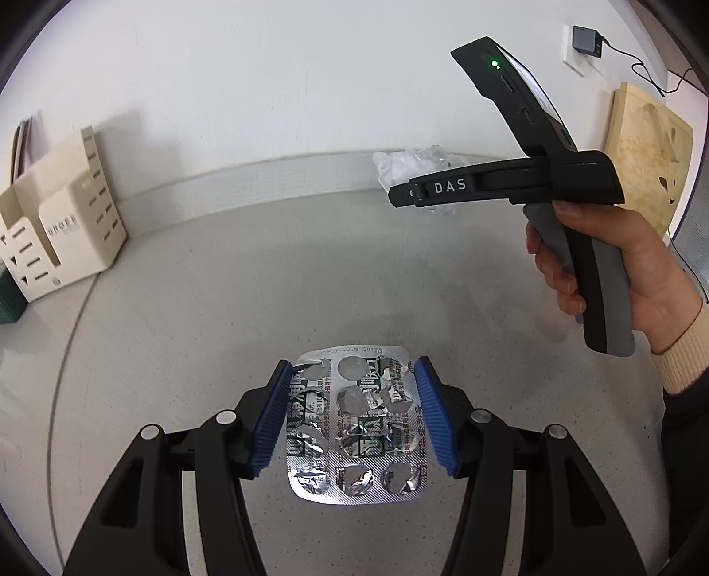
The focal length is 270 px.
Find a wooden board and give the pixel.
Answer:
(643, 155)

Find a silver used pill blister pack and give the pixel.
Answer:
(355, 426)

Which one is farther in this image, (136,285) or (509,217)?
(509,217)

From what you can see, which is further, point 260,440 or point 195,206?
point 195,206

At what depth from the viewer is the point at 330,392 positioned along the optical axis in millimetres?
111

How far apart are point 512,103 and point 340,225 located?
200mm

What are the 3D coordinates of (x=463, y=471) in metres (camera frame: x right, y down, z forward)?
(0.032, 0.051, 0.064)

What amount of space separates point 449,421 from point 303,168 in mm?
324

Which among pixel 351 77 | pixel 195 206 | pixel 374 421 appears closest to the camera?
pixel 374 421

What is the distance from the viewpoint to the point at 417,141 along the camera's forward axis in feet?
1.078

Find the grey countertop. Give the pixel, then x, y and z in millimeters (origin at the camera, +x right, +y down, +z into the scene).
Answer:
(222, 319), at (-93, 16, 180)

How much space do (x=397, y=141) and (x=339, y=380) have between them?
328mm

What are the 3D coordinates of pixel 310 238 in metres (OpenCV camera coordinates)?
(-0.040, -0.054, 0.248)

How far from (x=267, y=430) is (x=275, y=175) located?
1.012ft

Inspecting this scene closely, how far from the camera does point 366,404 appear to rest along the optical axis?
10.8 centimetres

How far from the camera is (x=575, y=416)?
11.8 centimetres

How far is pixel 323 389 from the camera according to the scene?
11.2 cm

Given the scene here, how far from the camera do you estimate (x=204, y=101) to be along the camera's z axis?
22.6 centimetres

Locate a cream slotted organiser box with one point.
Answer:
(58, 231)

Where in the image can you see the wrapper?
(412, 166)

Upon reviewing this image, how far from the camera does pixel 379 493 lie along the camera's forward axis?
87mm

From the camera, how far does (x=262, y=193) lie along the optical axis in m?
0.316
